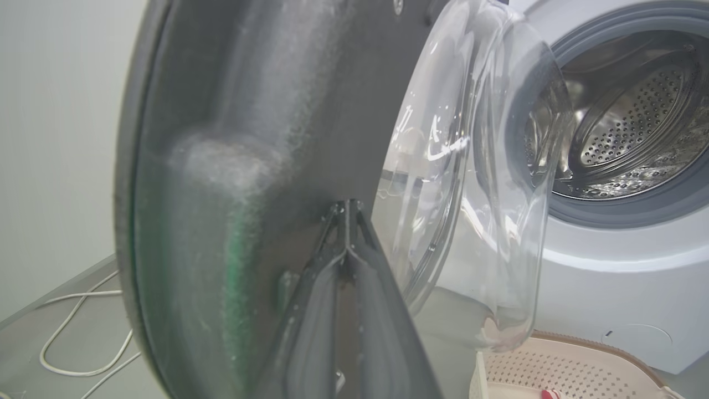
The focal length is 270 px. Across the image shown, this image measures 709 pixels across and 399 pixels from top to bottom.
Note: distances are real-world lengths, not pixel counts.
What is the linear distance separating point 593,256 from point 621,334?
19.8cm

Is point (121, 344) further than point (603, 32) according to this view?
Yes

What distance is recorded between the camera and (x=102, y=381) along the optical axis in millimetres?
530

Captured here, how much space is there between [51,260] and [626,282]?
137.0 centimetres

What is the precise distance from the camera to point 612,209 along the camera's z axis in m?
0.458

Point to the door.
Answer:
[221,139]

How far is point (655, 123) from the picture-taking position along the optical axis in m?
0.645

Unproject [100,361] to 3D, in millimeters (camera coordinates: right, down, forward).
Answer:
(-549, 372, 567)

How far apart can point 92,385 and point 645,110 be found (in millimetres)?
1402

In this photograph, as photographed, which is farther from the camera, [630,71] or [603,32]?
[630,71]

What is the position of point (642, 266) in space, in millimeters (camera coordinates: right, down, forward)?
(510, 132, 452)

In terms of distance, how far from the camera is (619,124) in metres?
0.681

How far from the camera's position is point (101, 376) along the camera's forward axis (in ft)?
1.767

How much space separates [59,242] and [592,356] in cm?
128.5

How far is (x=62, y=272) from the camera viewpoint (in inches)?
29.69

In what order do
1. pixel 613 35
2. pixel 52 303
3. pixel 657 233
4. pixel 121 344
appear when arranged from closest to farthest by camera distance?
pixel 613 35 → pixel 657 233 → pixel 121 344 → pixel 52 303

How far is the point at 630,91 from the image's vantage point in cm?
64.1

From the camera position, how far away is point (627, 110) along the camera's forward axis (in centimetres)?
65.9
